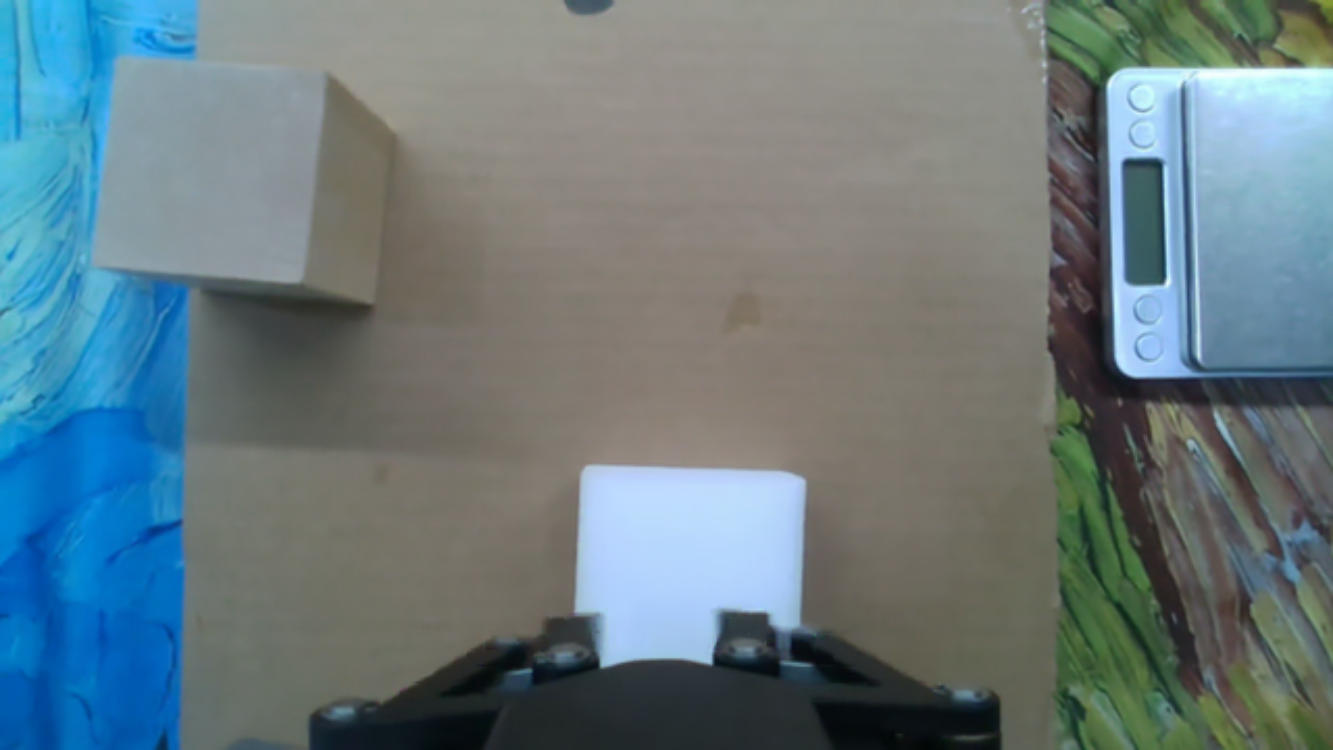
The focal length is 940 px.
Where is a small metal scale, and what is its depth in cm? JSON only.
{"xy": [1215, 134], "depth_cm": 31.7}
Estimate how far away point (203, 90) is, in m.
0.251
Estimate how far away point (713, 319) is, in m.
0.315
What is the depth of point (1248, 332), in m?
0.315
